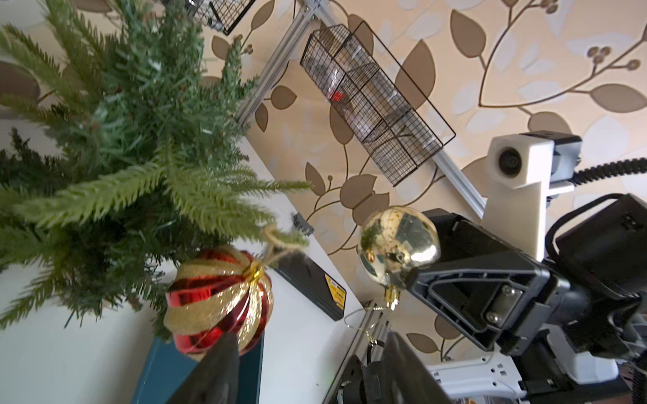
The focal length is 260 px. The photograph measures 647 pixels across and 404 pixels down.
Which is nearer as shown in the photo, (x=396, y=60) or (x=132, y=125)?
(x=132, y=125)

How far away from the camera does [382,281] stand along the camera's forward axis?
7.20 inches

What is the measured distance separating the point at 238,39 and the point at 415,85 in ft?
1.88

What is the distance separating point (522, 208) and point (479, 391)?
1.392ft

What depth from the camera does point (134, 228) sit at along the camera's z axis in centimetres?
20.5

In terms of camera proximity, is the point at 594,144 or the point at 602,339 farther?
the point at 594,144

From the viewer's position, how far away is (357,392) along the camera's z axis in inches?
20.55

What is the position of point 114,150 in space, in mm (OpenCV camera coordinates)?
(-130, -30, 153)

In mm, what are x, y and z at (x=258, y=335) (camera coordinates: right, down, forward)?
(-45, 86, 175)

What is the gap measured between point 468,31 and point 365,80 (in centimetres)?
23.6

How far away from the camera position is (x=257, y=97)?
835mm

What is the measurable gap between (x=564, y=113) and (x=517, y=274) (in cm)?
55.5

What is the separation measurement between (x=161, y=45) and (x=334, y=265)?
786mm

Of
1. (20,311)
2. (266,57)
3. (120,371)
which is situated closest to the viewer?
(20,311)

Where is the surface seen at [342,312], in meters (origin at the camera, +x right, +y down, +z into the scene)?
(0.048, 0.265, 0.665)

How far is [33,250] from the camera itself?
169mm

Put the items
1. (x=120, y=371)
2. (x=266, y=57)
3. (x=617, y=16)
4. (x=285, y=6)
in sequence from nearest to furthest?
(x=120, y=371), (x=617, y=16), (x=285, y=6), (x=266, y=57)

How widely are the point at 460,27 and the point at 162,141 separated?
0.67m

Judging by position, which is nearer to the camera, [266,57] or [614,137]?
[614,137]

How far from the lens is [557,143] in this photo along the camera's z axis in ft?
0.62

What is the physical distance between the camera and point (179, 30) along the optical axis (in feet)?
0.51

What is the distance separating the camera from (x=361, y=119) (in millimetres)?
611

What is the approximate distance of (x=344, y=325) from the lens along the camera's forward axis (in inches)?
26.68
